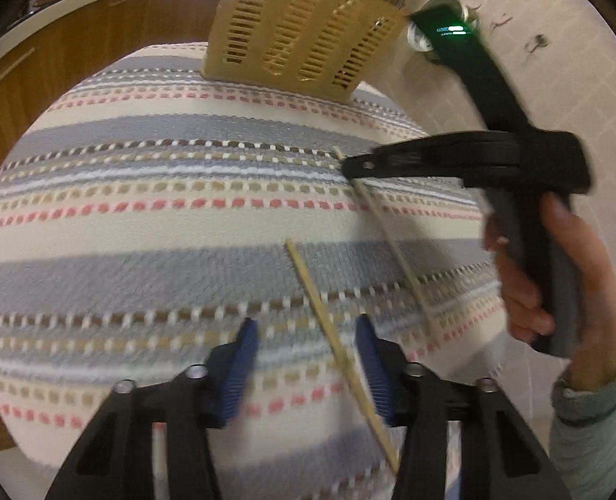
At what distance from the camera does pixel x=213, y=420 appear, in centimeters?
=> 5.9 cm
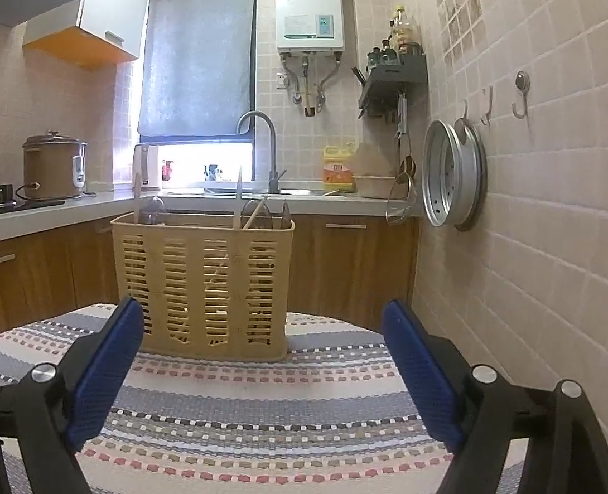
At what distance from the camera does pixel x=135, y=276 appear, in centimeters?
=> 32.1 cm
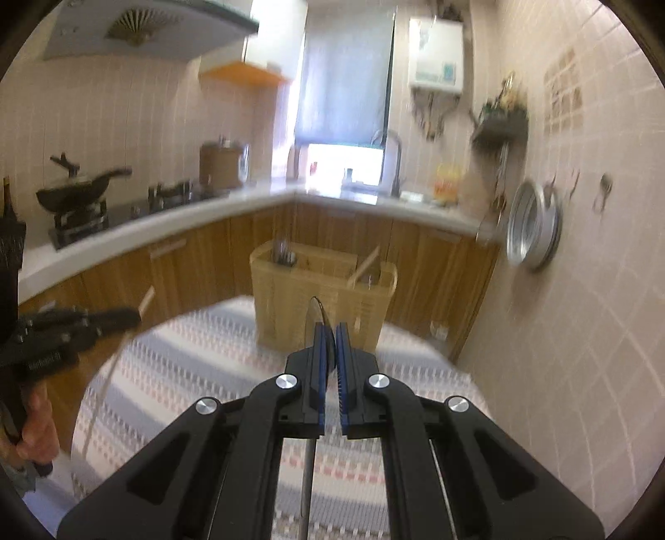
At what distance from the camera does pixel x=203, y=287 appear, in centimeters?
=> 86.2 cm
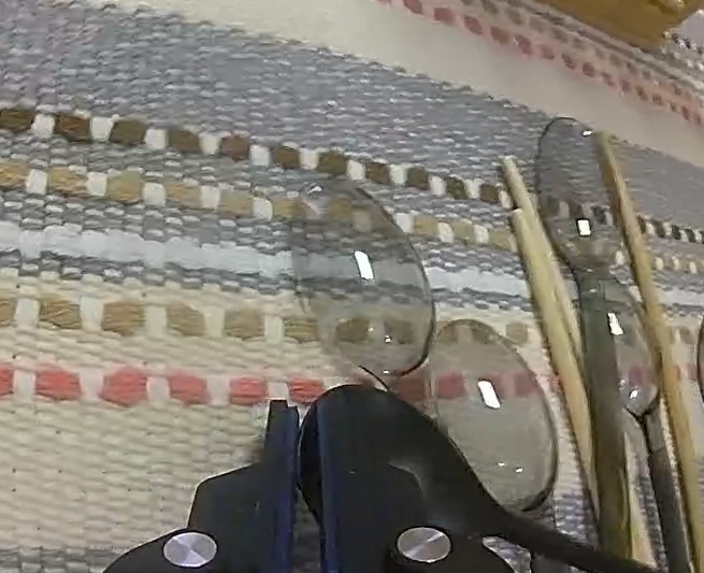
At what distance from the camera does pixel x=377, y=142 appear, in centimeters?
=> 17.5 cm
